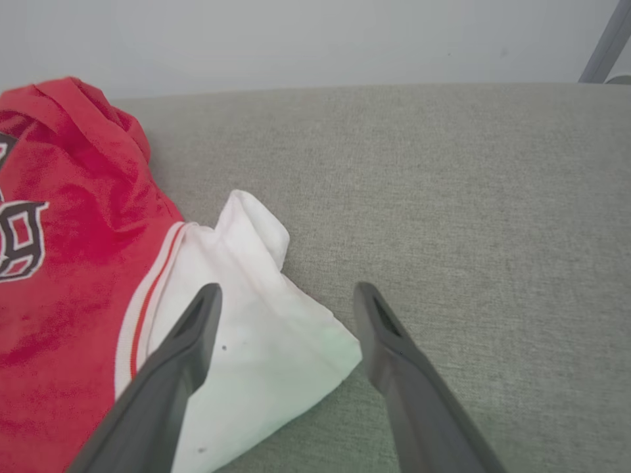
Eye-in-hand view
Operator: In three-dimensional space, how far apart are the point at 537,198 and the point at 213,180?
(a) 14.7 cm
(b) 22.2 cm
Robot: (b) 22.2 cm
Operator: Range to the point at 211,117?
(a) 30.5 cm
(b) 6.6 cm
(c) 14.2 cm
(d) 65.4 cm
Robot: (a) 30.5 cm
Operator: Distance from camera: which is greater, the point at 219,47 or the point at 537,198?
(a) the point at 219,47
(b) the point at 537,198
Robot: (a) the point at 219,47
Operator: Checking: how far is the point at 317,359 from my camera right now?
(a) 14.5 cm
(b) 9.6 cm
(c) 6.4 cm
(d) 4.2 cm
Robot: (a) 14.5 cm
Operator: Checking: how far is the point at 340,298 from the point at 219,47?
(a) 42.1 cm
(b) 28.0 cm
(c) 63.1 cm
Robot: (a) 42.1 cm
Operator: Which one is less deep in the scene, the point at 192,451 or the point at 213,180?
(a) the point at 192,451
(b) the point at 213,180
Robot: (a) the point at 192,451
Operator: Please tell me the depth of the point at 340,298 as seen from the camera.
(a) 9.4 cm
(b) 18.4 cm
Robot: (b) 18.4 cm
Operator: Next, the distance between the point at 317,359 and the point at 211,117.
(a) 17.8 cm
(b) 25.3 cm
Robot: (b) 25.3 cm
